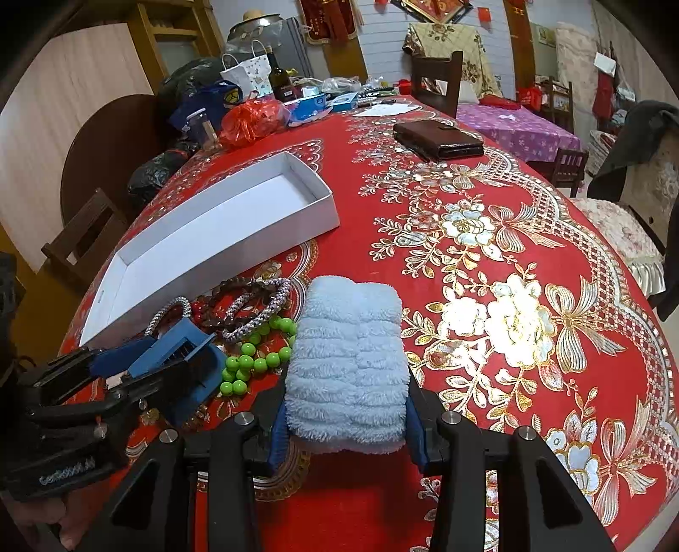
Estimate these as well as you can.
The z-distance from the camera to the blue cardboard tissue box at <308, 106> is 58.1cm.
The z-distance from the camera to the spot at pixel <222, 115> is 70.1cm.
The z-distance from the camera to the spot at pixel <188, 134> is 71.1cm.
